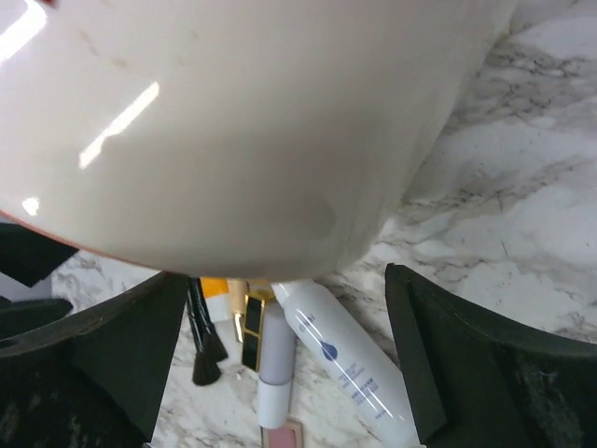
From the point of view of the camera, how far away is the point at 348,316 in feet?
0.95

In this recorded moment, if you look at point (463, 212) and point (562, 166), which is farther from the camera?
point (463, 212)

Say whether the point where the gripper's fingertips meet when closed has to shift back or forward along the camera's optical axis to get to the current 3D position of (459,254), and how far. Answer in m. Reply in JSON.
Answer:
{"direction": "forward", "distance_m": 0.108}

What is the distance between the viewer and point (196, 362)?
413mm

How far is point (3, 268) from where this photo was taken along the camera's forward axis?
0.972 feet

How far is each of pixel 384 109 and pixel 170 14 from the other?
6.1 cm

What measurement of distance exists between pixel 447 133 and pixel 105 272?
51.1 centimetres

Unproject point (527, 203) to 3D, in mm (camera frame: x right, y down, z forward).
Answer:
(144, -14, 231)

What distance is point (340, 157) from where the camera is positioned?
0.10 meters

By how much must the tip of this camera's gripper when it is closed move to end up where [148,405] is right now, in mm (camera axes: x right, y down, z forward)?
(-41, 36, -37)

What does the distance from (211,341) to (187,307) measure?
0.05m

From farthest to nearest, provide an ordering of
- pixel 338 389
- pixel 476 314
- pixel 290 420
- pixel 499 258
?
pixel 290 420, pixel 338 389, pixel 499 258, pixel 476 314

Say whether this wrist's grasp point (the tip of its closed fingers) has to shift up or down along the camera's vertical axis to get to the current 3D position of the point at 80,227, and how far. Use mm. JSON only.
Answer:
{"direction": "up", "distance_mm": 19}

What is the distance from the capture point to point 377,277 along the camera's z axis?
0.965 ft

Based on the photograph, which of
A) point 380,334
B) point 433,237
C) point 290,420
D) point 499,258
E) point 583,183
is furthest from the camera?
point 290,420

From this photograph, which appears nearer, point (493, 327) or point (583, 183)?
point (493, 327)

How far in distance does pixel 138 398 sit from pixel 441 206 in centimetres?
22.5

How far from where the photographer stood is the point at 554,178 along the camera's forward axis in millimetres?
221

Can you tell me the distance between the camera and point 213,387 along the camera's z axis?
1.385 ft

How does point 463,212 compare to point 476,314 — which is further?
point 463,212

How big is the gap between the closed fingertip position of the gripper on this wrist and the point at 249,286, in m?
0.23

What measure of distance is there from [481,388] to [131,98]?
0.10 metres

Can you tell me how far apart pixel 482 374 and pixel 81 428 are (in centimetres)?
8.5

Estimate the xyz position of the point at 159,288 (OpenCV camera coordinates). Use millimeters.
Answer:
(-47, 21, 121)

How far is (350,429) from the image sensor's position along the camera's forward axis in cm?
31.8

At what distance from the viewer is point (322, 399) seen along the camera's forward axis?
1.094ft

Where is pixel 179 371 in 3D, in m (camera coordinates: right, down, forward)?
(-0.153, 0.182, 0.458)
